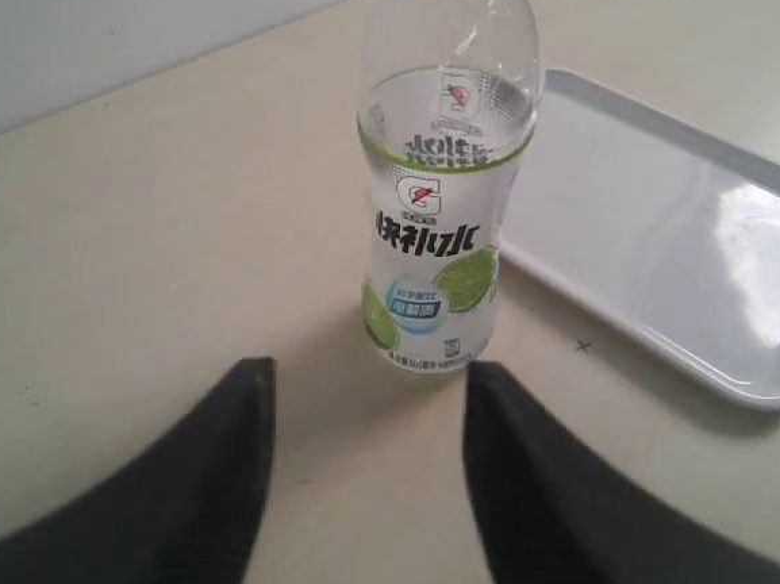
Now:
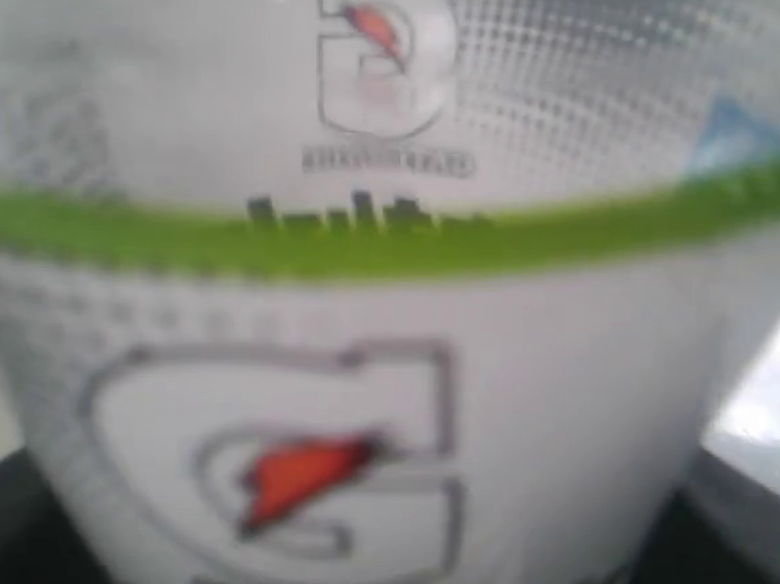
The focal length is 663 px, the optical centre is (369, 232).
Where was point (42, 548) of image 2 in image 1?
on the gripper
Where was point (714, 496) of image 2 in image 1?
on the gripper
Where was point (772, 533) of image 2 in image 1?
on the gripper
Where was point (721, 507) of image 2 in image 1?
on the gripper
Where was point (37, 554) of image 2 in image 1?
on the gripper
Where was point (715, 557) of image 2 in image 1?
on the gripper
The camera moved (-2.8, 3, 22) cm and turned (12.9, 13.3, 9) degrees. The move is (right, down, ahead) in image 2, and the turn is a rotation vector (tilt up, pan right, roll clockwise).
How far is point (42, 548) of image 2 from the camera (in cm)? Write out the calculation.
In image 1: it moves with the camera, so can't triangulate
Depth by eye ~ 8.1 cm
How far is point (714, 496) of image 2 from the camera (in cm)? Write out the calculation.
In image 1: it moves with the camera, so can't triangulate
Depth by eye ~ 8.1 cm
